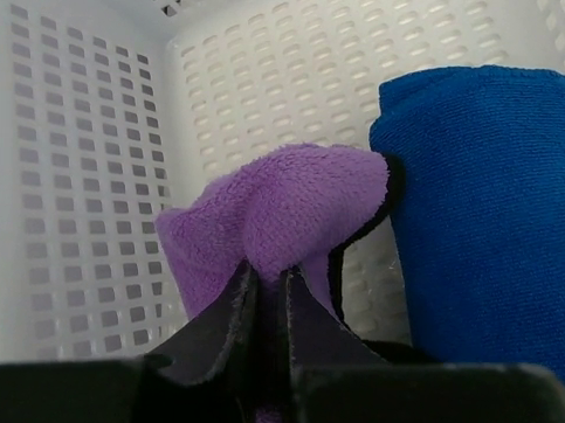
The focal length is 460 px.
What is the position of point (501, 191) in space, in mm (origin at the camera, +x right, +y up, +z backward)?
(69, 6, -141)

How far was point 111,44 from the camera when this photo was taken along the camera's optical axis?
255 mm

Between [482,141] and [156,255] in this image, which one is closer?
[482,141]

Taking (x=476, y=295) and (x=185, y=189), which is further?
(x=185, y=189)

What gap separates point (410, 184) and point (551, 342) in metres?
0.06

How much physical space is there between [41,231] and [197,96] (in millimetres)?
122

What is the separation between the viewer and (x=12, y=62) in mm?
202

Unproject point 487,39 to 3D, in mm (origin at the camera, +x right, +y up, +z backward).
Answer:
(99, 83, -211)

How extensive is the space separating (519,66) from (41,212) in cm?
22.1

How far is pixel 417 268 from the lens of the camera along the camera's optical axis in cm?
15.6

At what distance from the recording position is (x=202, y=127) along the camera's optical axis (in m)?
0.27

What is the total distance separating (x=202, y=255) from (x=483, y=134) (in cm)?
9.8

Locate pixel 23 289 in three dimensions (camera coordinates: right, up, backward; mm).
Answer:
(-100, -30, -181)

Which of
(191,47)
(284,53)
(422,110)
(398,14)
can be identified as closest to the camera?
(422,110)

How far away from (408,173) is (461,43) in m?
0.10

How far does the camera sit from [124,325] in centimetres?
21.8

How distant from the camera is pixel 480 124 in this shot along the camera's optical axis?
5.76 inches

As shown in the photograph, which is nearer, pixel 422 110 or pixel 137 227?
pixel 422 110

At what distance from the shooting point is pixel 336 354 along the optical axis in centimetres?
7.5

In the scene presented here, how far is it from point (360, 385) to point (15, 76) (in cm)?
22.1

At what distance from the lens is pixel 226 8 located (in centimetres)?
27.5

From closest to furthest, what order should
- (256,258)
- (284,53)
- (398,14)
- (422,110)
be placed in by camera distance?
(256,258) < (422,110) < (398,14) < (284,53)

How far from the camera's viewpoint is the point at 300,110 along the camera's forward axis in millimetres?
246
